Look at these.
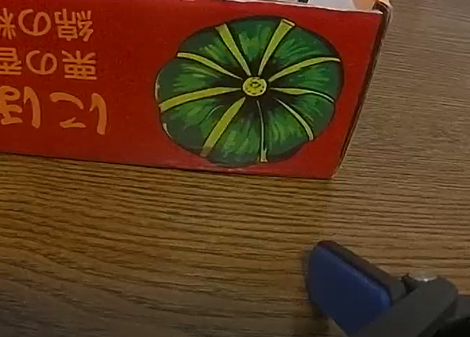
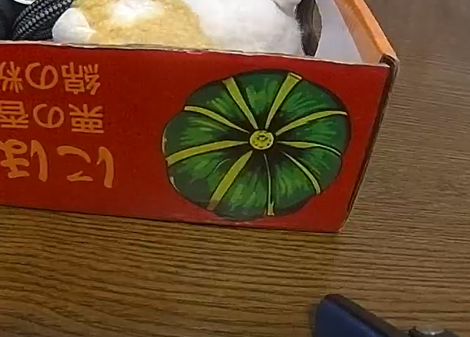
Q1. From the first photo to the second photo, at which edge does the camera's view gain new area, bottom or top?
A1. top

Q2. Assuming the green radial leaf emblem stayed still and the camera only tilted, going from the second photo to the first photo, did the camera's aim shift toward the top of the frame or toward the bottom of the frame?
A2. toward the bottom of the frame

